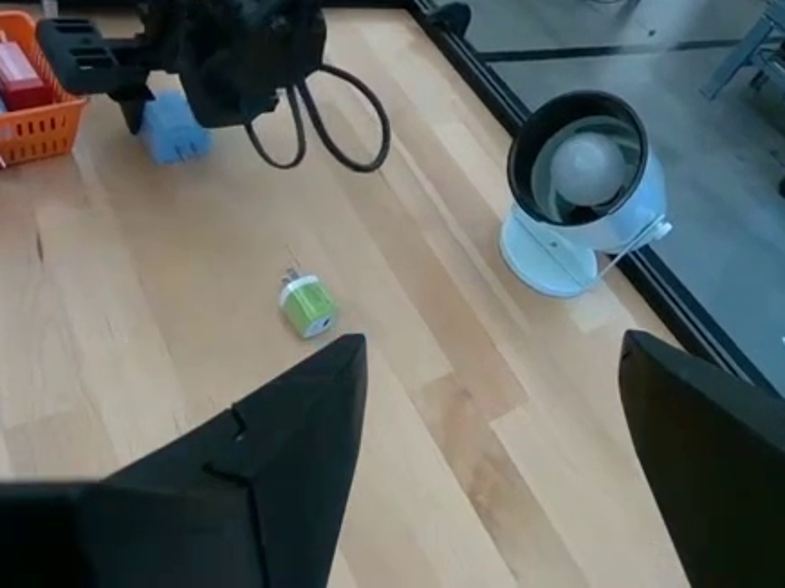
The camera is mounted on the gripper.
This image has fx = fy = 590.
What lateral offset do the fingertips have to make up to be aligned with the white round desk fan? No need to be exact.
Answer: right 98mm
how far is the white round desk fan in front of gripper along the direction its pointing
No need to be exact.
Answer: 356mm
